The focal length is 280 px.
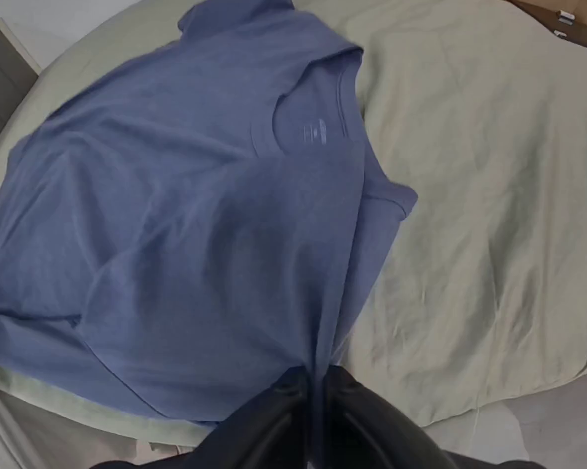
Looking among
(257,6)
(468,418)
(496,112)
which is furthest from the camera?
(257,6)

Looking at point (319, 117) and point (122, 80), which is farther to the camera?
point (122, 80)

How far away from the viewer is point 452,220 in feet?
0.562

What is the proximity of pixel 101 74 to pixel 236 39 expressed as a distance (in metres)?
0.326

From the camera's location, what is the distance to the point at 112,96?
0.304m

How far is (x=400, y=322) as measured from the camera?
0.153 metres

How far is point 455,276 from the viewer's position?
0.156m

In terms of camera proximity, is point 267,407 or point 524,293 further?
point 524,293

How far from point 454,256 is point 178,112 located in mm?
280

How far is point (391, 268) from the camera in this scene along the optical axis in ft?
0.549

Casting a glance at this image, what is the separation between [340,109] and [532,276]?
0.197m

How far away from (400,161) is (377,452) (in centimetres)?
18.9

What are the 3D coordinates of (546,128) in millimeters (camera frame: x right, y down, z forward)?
(238, -108, 185)

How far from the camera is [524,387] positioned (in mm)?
119

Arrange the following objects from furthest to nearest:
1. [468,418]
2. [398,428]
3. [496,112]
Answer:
[496,112], [468,418], [398,428]

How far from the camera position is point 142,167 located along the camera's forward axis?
244 millimetres

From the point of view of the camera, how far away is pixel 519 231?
0.157m

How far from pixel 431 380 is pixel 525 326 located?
72 mm

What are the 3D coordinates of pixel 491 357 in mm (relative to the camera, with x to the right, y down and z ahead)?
(119, 73, 132)

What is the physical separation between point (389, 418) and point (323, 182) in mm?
155

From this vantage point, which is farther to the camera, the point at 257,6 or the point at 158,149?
the point at 257,6

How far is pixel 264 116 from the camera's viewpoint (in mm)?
237

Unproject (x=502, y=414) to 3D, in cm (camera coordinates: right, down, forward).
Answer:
(13.0, 11.2, 12.0)
